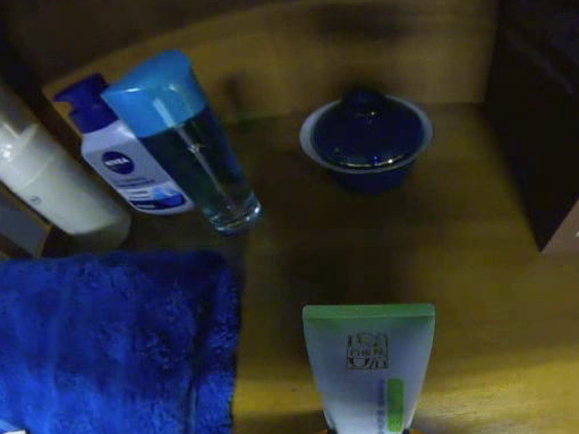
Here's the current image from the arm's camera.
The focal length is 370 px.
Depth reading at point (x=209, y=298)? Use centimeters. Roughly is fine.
18 cm
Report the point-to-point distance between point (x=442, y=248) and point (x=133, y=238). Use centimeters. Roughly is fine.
23 cm
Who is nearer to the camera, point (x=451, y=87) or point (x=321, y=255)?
point (x=321, y=255)
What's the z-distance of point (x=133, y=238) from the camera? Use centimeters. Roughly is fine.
28 cm
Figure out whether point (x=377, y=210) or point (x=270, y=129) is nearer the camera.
point (x=377, y=210)
